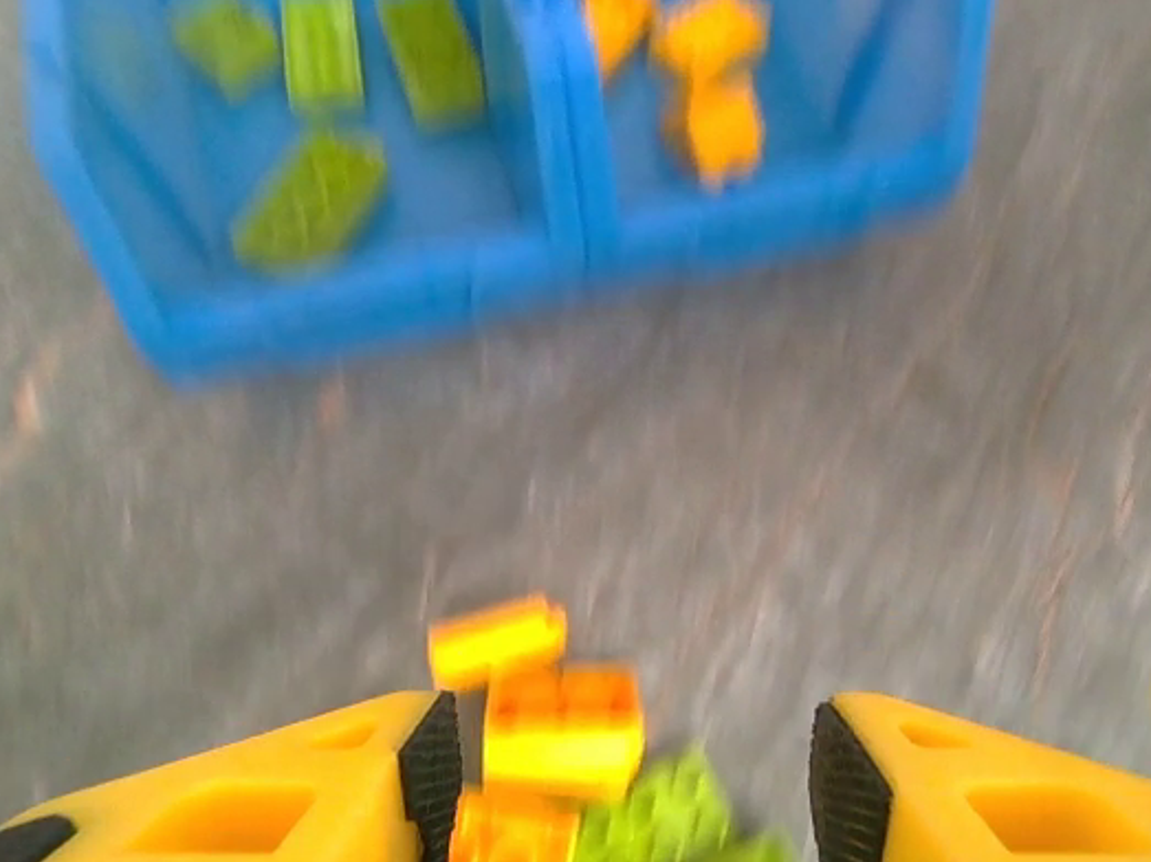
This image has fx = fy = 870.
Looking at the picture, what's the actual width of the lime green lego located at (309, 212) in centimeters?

The breadth of the lime green lego located at (309, 212) is about 3.9 centimeters.

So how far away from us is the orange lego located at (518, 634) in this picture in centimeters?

The range from the camera to the orange lego located at (518, 634) is 27.4 centimeters.

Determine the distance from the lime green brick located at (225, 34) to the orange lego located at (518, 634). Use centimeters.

Between the lime green brick located at (225, 34) and the orange lego located at (518, 634), the distance is 28.9 centimeters.

